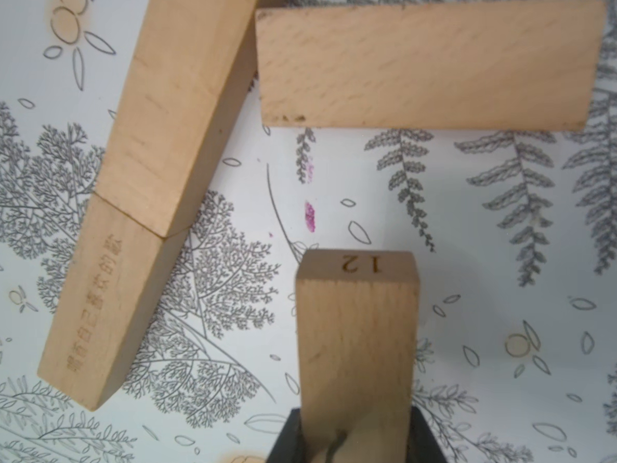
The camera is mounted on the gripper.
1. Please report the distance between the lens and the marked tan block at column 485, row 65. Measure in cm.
around 7.7 centimeters
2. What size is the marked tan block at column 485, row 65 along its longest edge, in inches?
around 2.9 inches
